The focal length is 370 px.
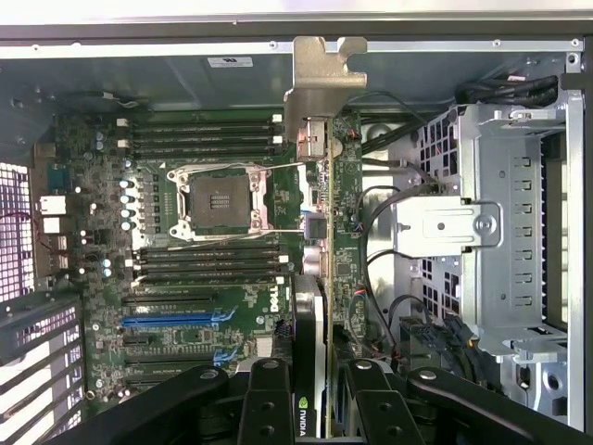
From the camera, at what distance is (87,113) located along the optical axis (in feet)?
1.155

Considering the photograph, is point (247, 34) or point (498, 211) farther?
point (498, 211)

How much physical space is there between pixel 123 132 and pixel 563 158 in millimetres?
384

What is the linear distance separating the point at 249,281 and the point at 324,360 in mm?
238

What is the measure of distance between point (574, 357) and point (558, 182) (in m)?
0.136

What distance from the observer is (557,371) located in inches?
10.17

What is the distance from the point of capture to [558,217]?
11.42 inches

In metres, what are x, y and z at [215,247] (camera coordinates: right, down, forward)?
(-0.080, 0.020, 0.365)

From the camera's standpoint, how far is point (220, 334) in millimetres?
370

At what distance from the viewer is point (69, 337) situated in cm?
34.2

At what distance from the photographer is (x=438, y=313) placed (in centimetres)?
34.6

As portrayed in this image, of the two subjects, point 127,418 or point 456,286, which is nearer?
point 127,418

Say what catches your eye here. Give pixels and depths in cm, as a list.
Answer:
- gpu [344,212]: 36.9 cm

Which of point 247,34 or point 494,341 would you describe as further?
point 494,341

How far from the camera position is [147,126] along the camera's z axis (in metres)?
0.357

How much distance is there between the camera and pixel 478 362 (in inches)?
11.47

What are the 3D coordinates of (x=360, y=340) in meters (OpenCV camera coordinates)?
(0.067, 0.116, 0.372)

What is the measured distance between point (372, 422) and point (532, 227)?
0.287m
